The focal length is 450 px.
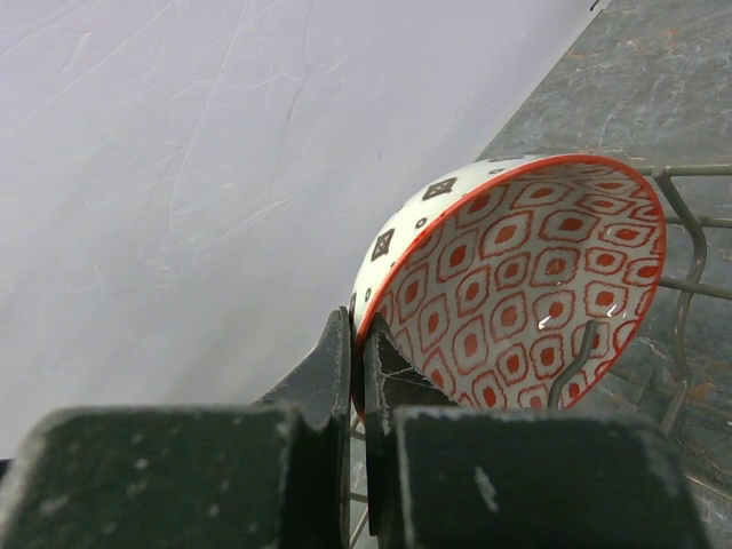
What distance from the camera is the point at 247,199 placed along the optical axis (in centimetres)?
45.0

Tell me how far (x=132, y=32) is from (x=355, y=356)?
37.5cm

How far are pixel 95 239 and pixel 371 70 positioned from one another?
30.9 centimetres

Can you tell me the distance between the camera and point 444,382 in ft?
0.57

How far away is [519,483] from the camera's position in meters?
0.03

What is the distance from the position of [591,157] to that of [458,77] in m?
0.37

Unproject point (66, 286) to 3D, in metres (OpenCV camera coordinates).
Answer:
(-0.295, 0.010, 0.437)

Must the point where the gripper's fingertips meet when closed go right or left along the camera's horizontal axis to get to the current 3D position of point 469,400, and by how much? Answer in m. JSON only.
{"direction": "right", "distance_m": 0.043}

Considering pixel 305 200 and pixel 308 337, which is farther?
pixel 308 337

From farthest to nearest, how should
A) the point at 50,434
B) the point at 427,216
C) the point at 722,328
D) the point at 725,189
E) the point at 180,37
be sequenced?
the point at 180,37 → the point at 725,189 → the point at 722,328 → the point at 427,216 → the point at 50,434

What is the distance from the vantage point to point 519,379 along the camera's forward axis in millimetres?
178

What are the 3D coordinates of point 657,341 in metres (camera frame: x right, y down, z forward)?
(0.147, 0.033, 0.223)

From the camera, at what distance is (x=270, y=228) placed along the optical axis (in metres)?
0.47

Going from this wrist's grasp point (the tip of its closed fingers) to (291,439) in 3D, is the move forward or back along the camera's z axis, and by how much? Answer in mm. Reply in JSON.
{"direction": "back", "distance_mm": 117}

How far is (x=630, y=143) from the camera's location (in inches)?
11.55

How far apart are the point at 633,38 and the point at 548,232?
11.01 inches

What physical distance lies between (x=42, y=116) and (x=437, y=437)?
0.45m

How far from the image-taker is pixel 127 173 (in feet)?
1.33

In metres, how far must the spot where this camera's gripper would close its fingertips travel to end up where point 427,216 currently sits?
0.05

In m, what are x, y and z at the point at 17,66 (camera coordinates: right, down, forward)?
(-0.272, -0.163, 0.345)

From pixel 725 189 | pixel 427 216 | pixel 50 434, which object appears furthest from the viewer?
pixel 725 189

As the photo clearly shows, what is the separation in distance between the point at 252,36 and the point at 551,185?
0.34 m

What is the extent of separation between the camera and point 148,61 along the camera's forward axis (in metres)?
0.37

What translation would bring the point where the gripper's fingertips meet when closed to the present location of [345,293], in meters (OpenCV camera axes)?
(-0.022, 0.004, 0.384)

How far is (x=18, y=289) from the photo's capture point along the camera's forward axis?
424mm

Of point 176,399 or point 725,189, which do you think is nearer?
point 725,189

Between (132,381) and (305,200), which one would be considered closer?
(305,200)
